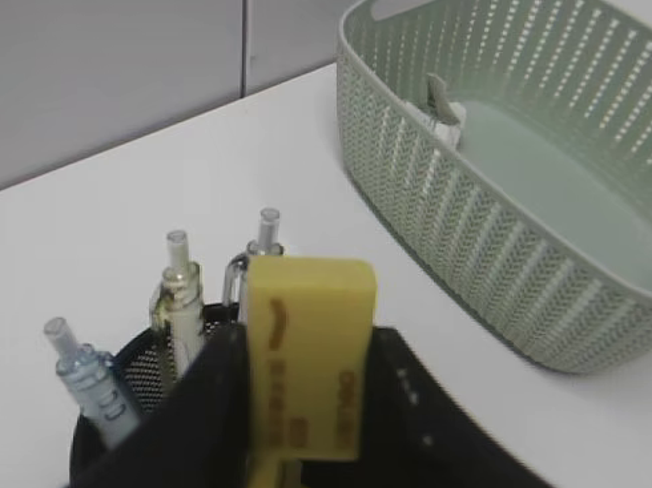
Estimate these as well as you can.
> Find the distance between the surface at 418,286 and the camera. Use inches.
13.2
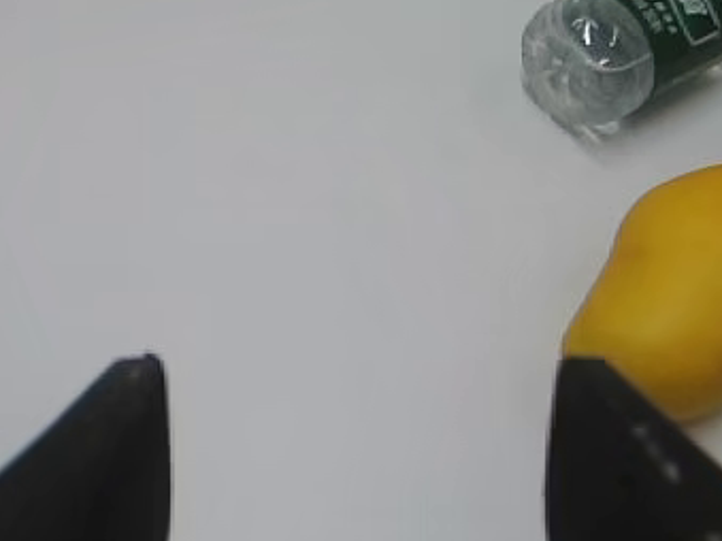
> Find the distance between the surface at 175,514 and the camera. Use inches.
14.0
